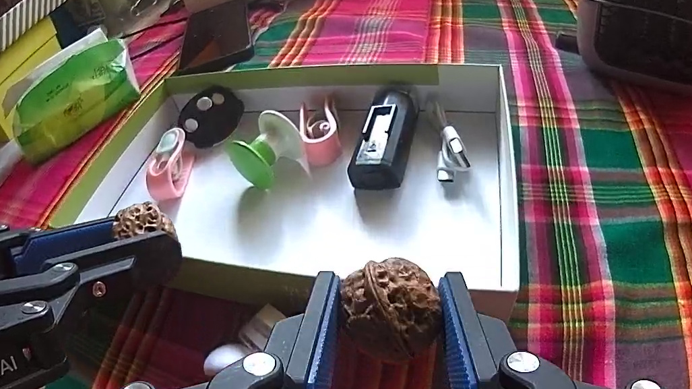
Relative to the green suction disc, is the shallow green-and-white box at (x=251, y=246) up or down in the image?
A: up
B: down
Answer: B
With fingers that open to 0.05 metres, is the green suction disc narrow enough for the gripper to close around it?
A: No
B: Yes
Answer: B
